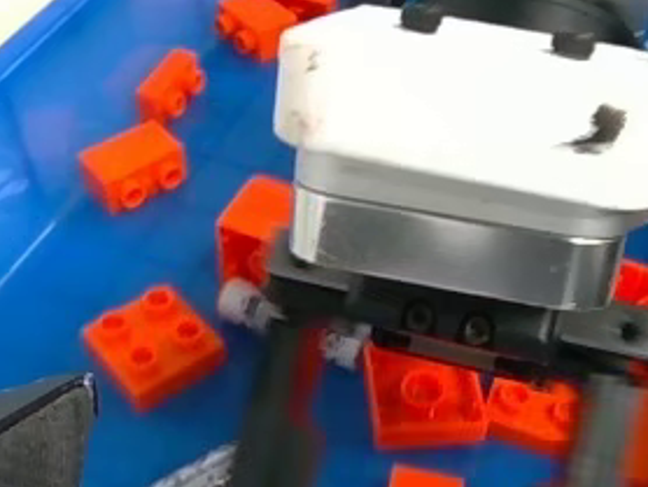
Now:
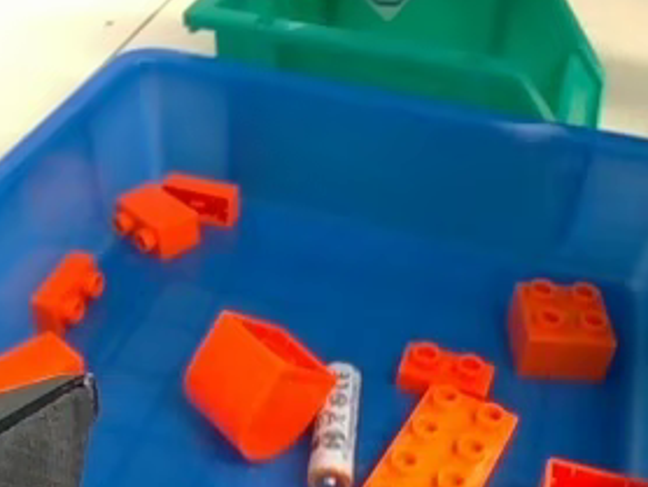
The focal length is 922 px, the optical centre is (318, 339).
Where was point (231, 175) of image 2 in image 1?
out of view
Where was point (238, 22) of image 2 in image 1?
out of view
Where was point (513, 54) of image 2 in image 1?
out of view
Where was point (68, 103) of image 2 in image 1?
out of view
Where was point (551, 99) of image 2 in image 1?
out of view
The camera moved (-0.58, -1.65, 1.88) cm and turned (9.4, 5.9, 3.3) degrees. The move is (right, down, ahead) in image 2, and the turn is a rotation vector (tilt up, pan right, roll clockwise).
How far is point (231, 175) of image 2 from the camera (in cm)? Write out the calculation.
Match in image 1: out of view, so can't triangulate
Estimated depth: about 37.6 cm
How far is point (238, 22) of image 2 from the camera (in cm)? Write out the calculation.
Match in image 1: out of view, so can't triangulate
Estimated depth: about 35.2 cm
